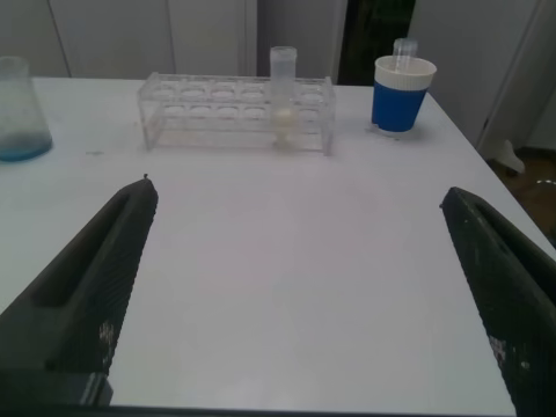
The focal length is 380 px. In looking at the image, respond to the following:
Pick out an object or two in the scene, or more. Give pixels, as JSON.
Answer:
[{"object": "beaker", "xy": [2, 107]}]

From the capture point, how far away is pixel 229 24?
1051mm

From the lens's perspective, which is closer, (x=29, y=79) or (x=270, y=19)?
(x=29, y=79)

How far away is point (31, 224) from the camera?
36.5 centimetres

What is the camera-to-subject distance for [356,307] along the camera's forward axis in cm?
30.4

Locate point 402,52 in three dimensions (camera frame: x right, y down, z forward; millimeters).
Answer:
(166, -208, 507)

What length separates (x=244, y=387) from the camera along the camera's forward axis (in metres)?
0.25

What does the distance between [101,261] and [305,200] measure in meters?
0.33

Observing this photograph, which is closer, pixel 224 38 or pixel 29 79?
pixel 29 79

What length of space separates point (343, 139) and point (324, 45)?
786 millimetres

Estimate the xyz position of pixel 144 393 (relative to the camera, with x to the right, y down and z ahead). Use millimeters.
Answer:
(-89, 123, 246)

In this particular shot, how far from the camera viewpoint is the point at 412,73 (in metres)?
0.51

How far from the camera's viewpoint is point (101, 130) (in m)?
0.52

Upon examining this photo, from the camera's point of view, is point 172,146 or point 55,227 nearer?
point 55,227

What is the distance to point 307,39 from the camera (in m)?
1.21

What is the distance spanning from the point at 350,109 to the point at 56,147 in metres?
0.42

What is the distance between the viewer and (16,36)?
1261mm

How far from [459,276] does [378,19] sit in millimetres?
2597
